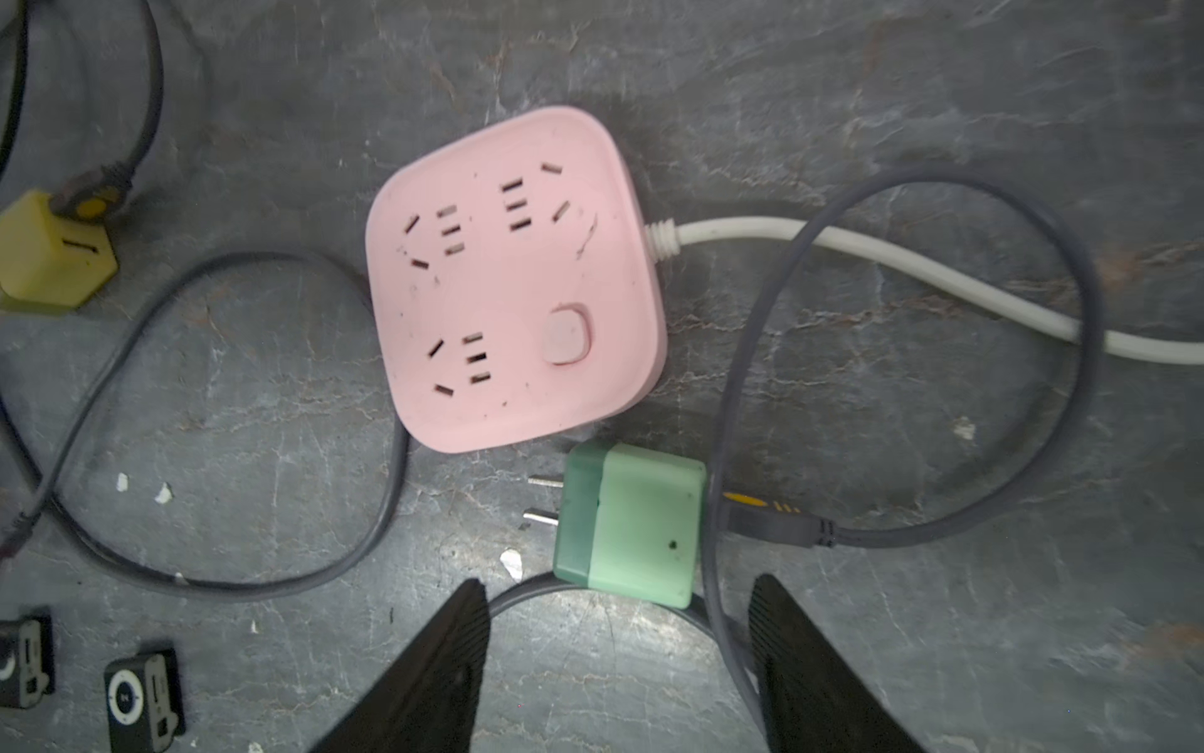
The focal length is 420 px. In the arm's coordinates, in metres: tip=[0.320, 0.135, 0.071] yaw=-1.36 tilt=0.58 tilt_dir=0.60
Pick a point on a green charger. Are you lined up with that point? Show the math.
Green charger: at (628, 530)
Where the gripper would land: (640, 553)
Offset right in the image: about -0.004 m
Offset up in the image: about 0.007 m
Image right, in the arm's axes = (cos(yaw), sin(yaw)) = (cos(-1.36), sin(-1.36)) = (0.209, -0.978)
Image up, in the arm's axes = (-sin(yaw), cos(yaw)) = (0.978, 0.209)
Move = offset right * image right + offset up * image up = -0.004 * (0.209, -0.978) + 0.007 * (0.978, 0.209) = (0.006, 0.005) m
Target = tip + move = (0.320, 0.135) + (0.006, 0.005) = (0.326, 0.140) m
Length of the move = sqrt(0.006^2 + 0.005^2) = 0.008 m
Lined up (within 0.02 m)? 0.008 < 0.02, so yes
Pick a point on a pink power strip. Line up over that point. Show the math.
Pink power strip: at (515, 279)
Where the gripper would land: (640, 553)
Offset right in the image: about -0.039 m
Offset up in the image: about 0.079 m
Image right, in the arm's axes = (cos(yaw), sin(yaw)) = (cos(-1.36), sin(-1.36)) = (0.209, -0.978)
Image up, in the arm's axes = (-sin(yaw), cos(yaw)) = (0.978, 0.209)
Move = offset right * image right + offset up * image up = -0.039 * (0.209, -0.978) + 0.079 * (0.978, 0.209) = (0.069, 0.055) m
Target = tip + move = (0.320, 0.135) + (0.069, 0.055) = (0.389, 0.190) m
Length of the move = sqrt(0.069^2 + 0.055^2) = 0.088 m
Lined up before the move (within 0.02 m)? 0.088 >= 0.02, so no
